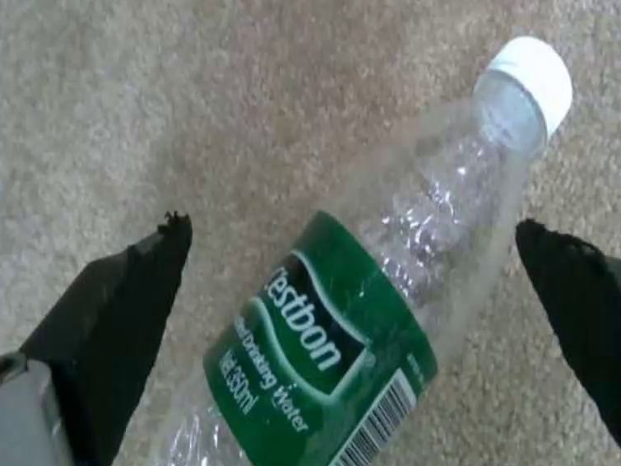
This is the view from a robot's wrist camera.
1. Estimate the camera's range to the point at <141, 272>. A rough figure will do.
10 centimeters
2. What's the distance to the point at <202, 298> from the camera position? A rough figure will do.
18 centimeters
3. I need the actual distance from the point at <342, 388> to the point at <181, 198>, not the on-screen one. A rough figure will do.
11 centimeters
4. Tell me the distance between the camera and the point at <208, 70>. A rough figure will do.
19 centimeters
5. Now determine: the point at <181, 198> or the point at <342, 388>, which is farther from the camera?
the point at <181, 198>
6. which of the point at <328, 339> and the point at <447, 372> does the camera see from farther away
the point at <447, 372>
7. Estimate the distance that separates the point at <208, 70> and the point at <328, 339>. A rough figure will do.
13 centimeters
